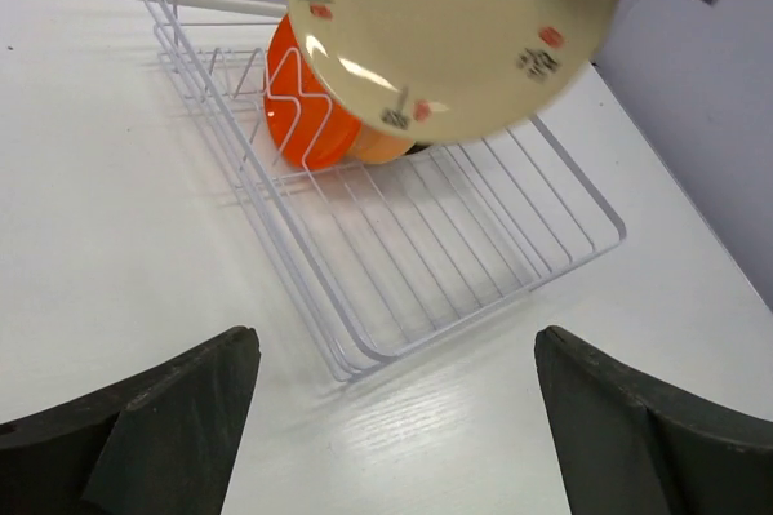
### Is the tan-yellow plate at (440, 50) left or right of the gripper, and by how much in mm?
right by 18 millimetres

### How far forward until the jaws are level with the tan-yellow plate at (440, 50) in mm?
162 millimetres

